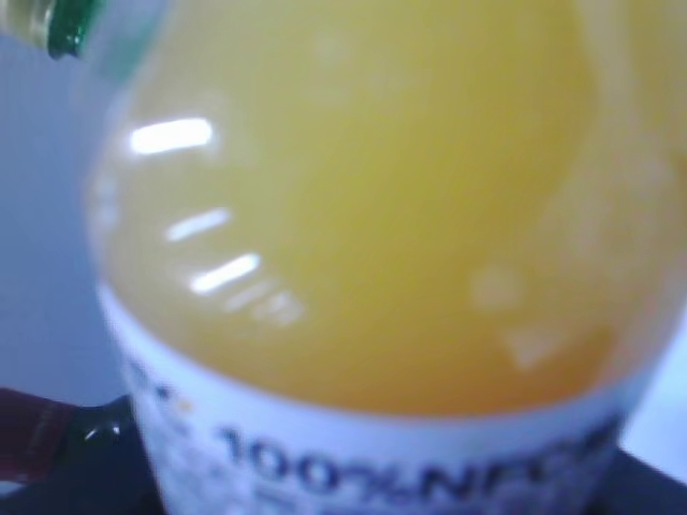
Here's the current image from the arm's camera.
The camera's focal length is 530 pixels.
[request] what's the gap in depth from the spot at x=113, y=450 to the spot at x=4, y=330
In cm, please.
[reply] roughly 23.1 centimeters
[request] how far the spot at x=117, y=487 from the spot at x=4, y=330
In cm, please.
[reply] roughly 29.6 centimeters
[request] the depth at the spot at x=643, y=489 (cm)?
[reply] roughly 6.6 centimeters
